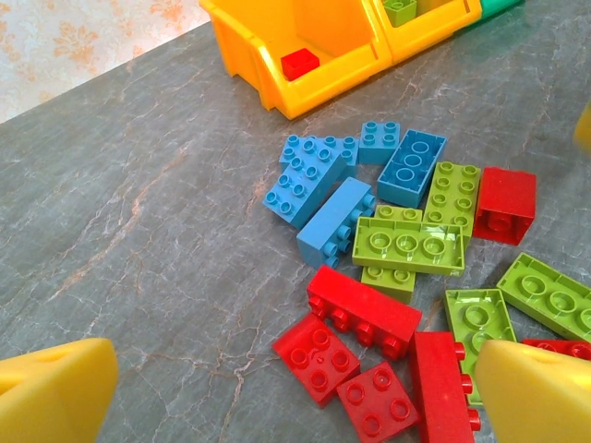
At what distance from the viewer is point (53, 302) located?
10.88 inches

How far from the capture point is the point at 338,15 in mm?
371

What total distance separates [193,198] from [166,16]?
36.4 cm

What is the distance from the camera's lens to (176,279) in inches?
10.68

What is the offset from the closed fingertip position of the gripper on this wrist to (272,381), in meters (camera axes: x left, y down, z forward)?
(0.012, 0.060, 0.123)

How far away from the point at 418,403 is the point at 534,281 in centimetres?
10.8

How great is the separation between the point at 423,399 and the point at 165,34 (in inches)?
22.72

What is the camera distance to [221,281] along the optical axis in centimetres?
26.3

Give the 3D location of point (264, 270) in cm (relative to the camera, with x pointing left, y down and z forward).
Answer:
(1.9, 3.5, 26.4)

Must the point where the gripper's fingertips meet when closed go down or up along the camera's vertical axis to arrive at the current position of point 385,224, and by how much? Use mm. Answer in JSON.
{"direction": "up", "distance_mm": 33}

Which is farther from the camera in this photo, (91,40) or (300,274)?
(91,40)

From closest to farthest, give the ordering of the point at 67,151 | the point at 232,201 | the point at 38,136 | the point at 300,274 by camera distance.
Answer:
the point at 300,274
the point at 232,201
the point at 67,151
the point at 38,136

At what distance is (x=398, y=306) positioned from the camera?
0.652 feet

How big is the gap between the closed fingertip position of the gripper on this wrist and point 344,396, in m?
0.11

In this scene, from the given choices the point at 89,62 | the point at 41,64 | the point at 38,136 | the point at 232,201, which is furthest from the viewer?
the point at 89,62

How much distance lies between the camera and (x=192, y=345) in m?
0.24

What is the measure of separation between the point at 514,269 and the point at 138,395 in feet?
0.81

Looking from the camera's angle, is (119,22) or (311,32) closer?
(311,32)

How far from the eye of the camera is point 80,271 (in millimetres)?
290

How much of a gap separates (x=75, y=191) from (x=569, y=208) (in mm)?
420

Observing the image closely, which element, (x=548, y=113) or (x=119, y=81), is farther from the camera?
(x=119, y=81)

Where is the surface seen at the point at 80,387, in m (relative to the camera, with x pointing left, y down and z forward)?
(0.046, 0.036, 0.079)

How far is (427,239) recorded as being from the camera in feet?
0.73

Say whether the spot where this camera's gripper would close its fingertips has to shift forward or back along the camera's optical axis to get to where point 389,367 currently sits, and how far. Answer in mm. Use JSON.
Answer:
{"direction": "forward", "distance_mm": 99}

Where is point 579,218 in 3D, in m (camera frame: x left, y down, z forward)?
(-0.199, -0.003, 0.249)

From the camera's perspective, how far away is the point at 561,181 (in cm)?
26.9

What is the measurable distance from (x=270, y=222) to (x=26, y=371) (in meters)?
0.22
